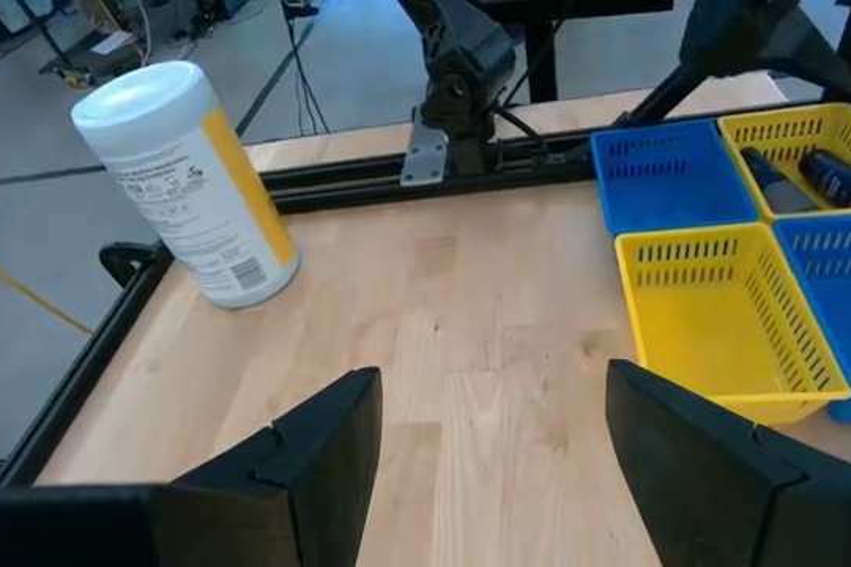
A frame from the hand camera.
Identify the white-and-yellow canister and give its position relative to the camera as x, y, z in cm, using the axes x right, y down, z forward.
-21.9, -12.6, 37.8
